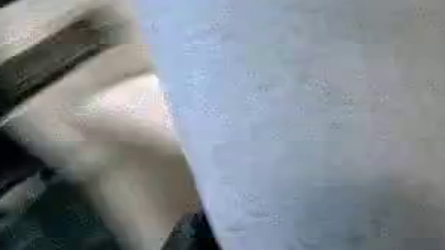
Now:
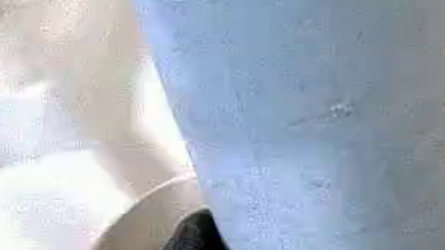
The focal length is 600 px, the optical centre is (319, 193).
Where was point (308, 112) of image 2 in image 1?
moved
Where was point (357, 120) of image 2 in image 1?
moved
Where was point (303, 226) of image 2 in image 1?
moved
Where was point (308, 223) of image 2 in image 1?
moved
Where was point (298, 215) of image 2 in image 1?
moved
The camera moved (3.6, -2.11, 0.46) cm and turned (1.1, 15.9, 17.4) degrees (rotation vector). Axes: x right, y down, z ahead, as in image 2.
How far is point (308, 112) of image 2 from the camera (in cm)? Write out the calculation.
Same point in image 1: it moved, so can't triangulate
Estimated depth ~ 6.8 cm
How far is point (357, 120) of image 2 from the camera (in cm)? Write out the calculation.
Same point in image 1: it moved, so can't triangulate
Estimated depth ~ 6.9 cm
